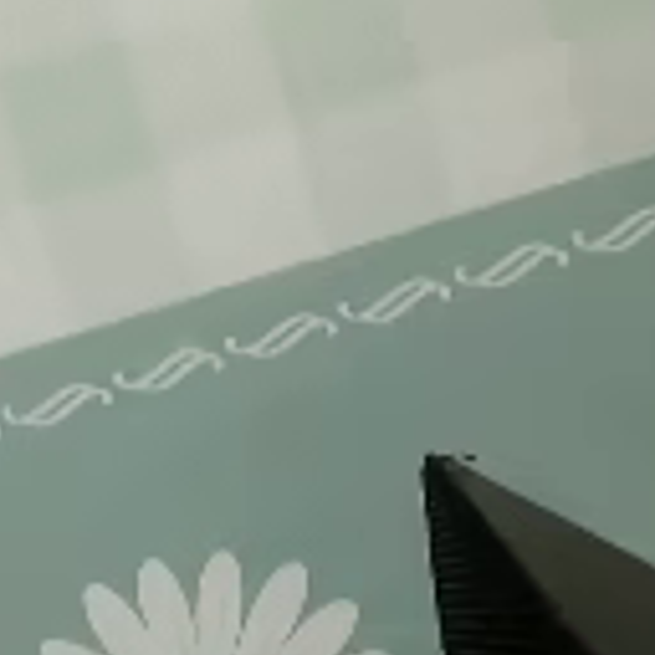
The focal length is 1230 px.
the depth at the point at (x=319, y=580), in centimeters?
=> 36.4 cm
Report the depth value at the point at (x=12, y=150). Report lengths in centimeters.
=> 33.4 cm
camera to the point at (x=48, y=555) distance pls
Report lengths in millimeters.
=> 355 mm
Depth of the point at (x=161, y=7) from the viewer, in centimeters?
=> 33.1 cm
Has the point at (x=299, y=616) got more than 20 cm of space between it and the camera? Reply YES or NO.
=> YES
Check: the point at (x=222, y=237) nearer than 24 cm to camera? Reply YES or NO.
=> NO
